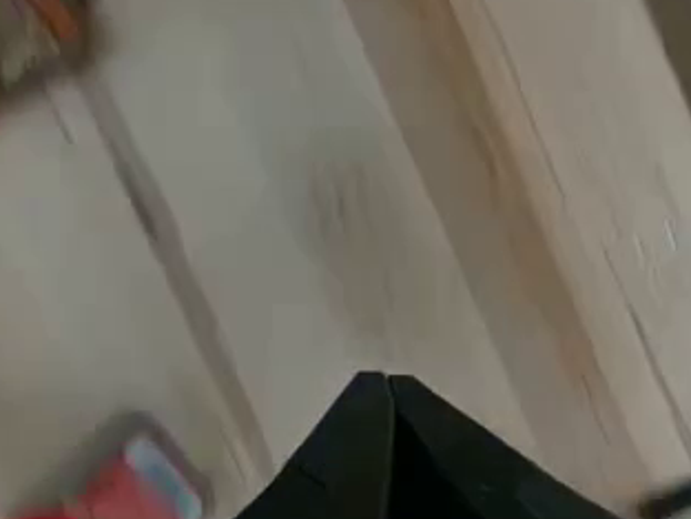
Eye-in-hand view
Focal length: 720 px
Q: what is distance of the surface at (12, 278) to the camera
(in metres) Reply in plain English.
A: The z-distance from the camera to the surface at (12, 278) is 0.232 metres.
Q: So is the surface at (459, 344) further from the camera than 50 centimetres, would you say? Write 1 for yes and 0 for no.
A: 0
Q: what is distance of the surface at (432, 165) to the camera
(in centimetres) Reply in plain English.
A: In this image, the depth of the surface at (432, 165) is roughly 22.9 centimetres.
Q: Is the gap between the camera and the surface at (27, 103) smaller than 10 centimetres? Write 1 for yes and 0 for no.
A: 0
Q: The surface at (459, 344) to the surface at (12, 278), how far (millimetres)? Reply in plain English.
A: The distance separating the surface at (459, 344) and the surface at (12, 278) is roughly 149 millimetres.
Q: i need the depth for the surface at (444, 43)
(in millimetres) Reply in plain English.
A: Seen from the camera, the surface at (444, 43) lies at a depth of 225 millimetres.
